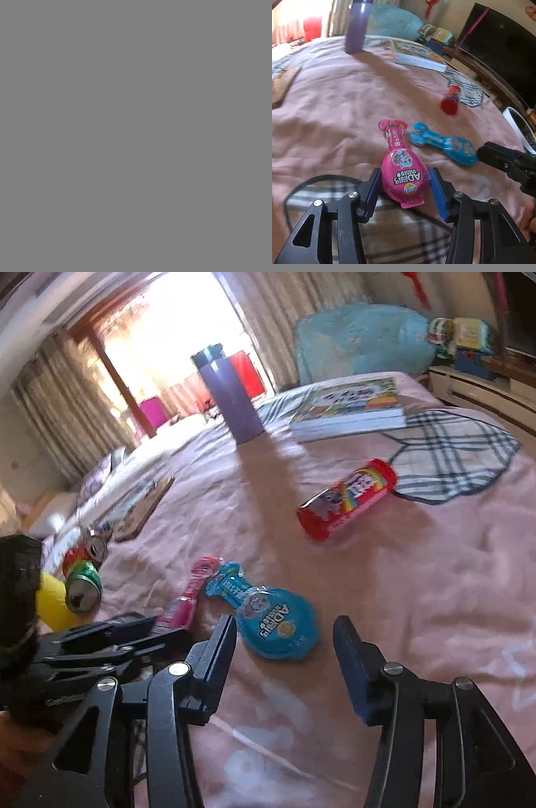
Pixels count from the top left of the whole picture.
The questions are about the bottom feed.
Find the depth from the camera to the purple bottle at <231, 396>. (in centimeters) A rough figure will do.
38 cm from the camera.
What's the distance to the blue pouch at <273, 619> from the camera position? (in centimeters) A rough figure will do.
Somewhere near 13 cm.
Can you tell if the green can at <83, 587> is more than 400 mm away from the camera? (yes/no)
No
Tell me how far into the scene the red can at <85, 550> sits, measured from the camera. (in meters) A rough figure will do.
About 0.34 m from the camera.
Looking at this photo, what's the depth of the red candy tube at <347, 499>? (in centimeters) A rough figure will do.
Its depth is about 18 cm.
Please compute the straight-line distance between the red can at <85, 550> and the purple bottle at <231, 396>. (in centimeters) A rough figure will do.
Somewhere around 36 cm.
